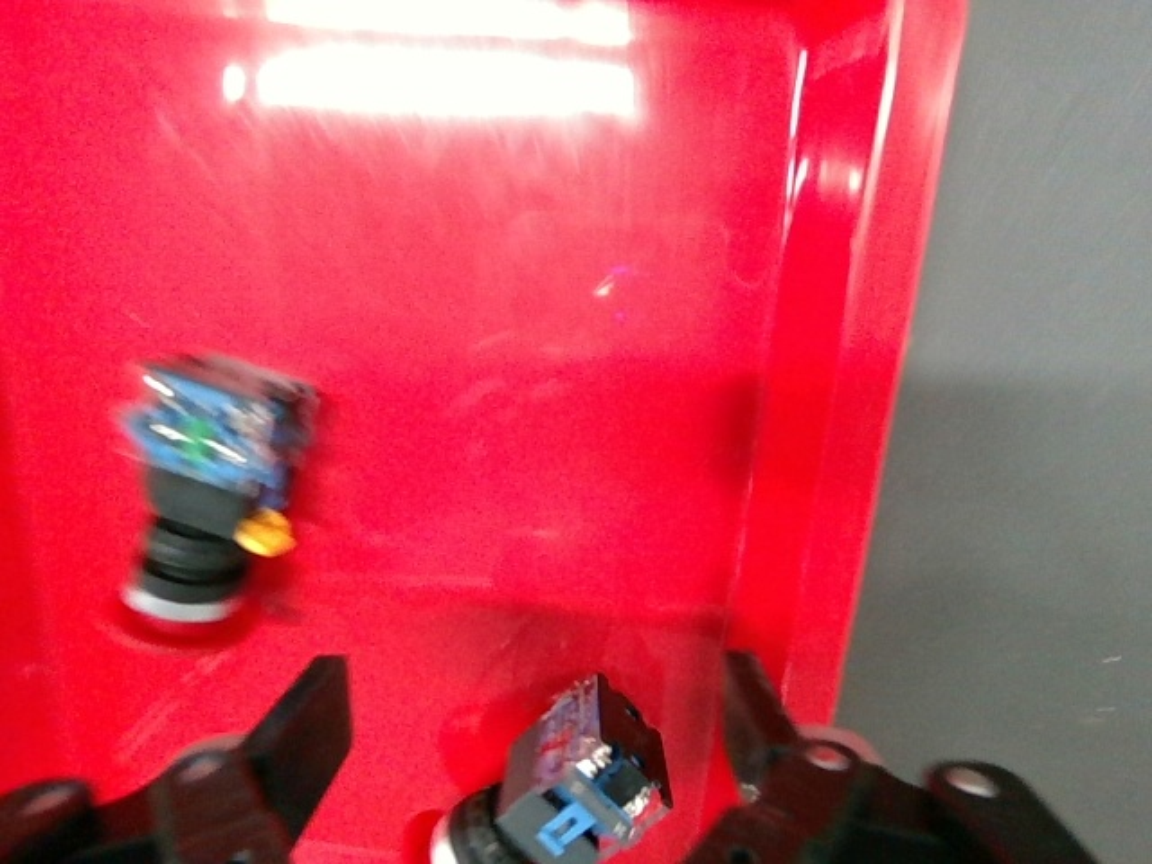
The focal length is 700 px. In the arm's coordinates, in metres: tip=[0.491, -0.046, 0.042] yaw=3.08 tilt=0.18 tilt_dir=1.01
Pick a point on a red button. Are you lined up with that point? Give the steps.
Red button: pixel (576, 783)
Spot straight below the gripper: (559, 613)
Error right in the image ≈ 0.009 m
Error up in the image ≈ -0.023 m
Image right, in the arm's axes = (cos(yaw), sin(yaw)) = (cos(3.08), sin(3.08)) = (-0.998, 0.062)
Image up, in the arm's axes = (-sin(yaw), cos(yaw)) = (-0.062, -0.998)
Move = error right × image right + error up × image up = 0.009 × (-0.998, 0.062) + (-0.023) × (-0.062, -0.998) = (-0.008, 0.024) m
New position = tip + move = (0.491, -0.046) + (-0.008, 0.024) = (0.483, -0.022) m
Length of the move = √((-0.008)² + 0.024²) = 0.025 m
Lined up (within 0.02 m)? 0.025 ≥ 0.02, so no
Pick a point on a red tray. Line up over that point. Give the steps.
Red tray: pixel (542, 270)
Spot straight below the gripper: (559, 613)
Error right in the image ≈ -0.001 m
Error up in the image ≈ 0.099 m
Image right, in the arm's axes = (cos(yaw), sin(yaw)) = (cos(3.08), sin(3.08)) = (-0.998, 0.062)
Image up, in the arm's axes = (-sin(yaw), cos(yaw)) = (-0.062, -0.998)
Move = error right × image right + error up × image up = -0.001 × (-0.998, 0.062) + 0.099 × (-0.062, -0.998) = (-0.005, -0.099) m
New position = tip + move = (0.491, -0.046) + (-0.005, -0.099) = (0.486, -0.145) m
Length of the move = √((-0.005)² + (-0.099)²) = 0.099 m
Lined up before the move (within 0.02 m)? 0.099 ≥ 0.02, so no
